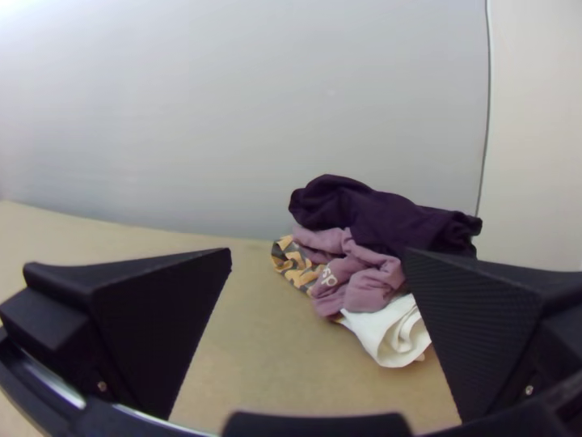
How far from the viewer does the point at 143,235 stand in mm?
527

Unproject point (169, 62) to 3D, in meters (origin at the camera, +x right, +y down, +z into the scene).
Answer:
(-0.284, -0.336, 0.509)

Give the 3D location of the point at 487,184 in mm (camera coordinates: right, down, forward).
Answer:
(556, -81, 642)

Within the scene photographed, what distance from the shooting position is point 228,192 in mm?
602

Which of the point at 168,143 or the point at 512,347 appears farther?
the point at 168,143

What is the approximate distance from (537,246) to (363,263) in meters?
0.706

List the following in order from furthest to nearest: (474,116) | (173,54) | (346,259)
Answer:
(474,116) → (173,54) → (346,259)

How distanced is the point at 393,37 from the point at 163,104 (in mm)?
557

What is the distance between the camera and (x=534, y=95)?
50.9 centimetres

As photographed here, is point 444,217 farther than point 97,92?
No

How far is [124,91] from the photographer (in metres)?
0.517

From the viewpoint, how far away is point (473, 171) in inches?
25.06

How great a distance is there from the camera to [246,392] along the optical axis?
214 millimetres

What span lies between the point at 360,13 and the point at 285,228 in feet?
1.763

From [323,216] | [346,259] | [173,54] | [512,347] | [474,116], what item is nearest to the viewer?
[512,347]

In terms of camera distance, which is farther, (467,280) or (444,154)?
(444,154)

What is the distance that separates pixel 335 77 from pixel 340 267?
0.432 metres

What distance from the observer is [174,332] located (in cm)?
7.1

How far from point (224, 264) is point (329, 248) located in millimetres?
258

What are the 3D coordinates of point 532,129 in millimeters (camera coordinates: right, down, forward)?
(690, -234, 542)

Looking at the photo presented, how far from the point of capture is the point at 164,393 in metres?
0.063

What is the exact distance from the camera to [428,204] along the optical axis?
650 mm

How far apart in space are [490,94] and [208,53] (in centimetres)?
74.7
